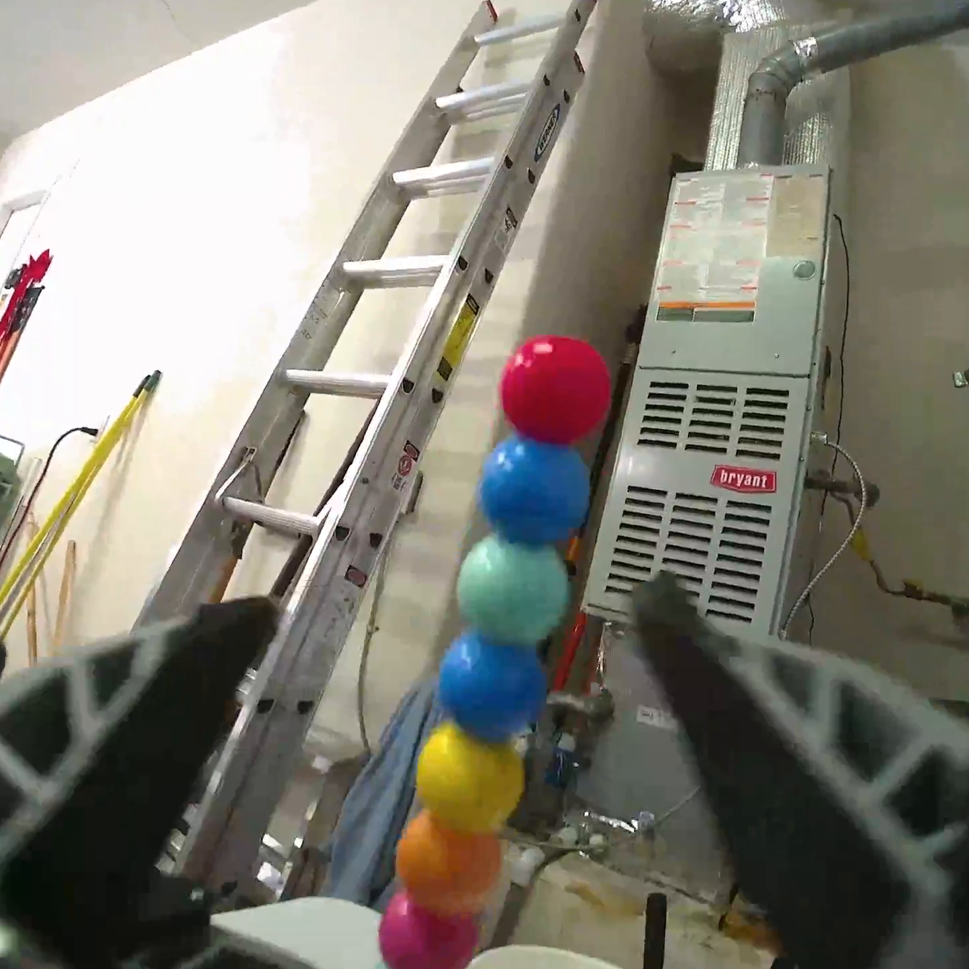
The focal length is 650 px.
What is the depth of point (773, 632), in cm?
107.7
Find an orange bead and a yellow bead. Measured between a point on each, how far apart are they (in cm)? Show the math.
Orange bead: pixel (445, 866), depth ≈ 9.4 cm
Yellow bead: pixel (469, 778), depth ≈ 9.5 cm
Offset across the image ≈ 1.5 cm
Depth offset = 9.5 - 9.4 = 0.1 cm
Distance = √(offset across the image² + depth offset²) = √(1.5² + 0.1²) = 1.5 cm
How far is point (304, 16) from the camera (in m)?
2.618
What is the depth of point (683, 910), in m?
1.023
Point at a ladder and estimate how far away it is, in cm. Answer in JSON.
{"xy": [350, 528], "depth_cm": 112.4}
